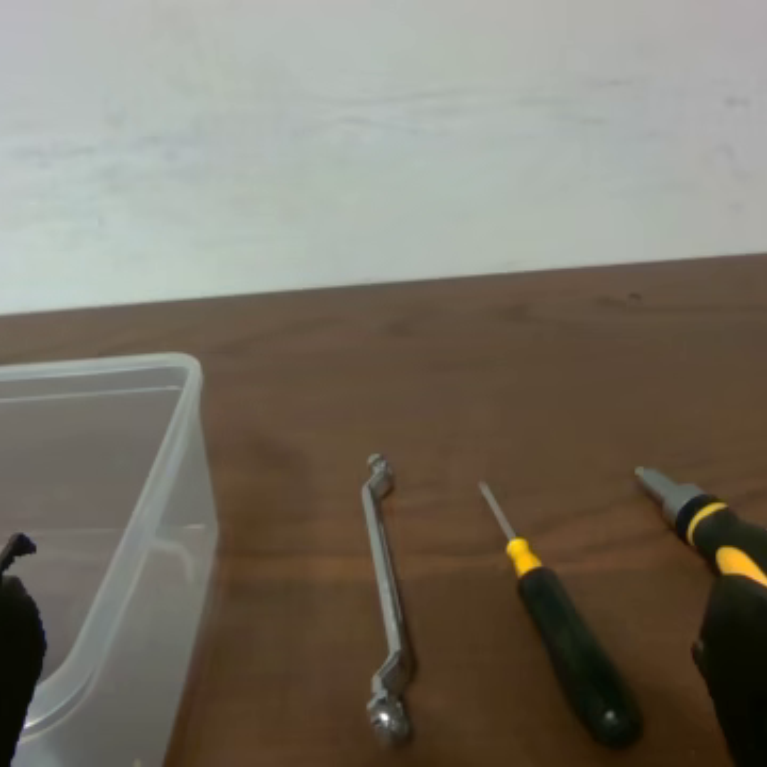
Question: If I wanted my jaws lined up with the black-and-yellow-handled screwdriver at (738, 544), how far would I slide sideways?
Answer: 155 mm right

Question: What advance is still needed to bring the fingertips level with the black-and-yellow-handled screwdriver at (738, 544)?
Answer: 162 mm

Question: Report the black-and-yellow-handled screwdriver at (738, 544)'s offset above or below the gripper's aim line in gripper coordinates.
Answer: 110 mm down

